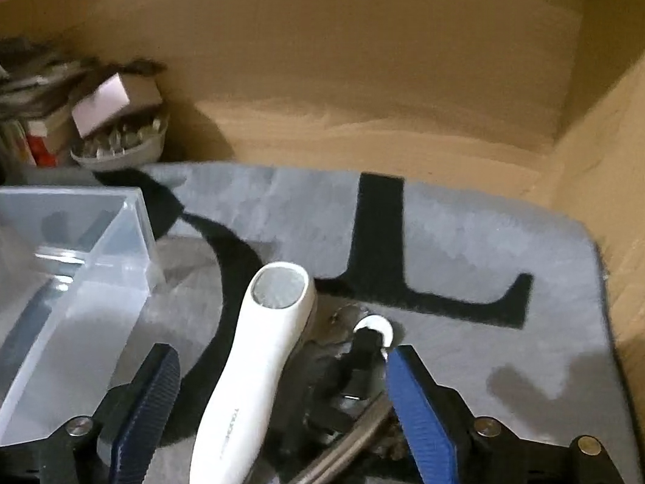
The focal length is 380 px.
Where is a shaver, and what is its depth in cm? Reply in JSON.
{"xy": [278, 299], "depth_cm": 21.0}
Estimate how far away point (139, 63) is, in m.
0.328
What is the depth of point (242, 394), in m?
0.175
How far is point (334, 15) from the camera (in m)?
0.293
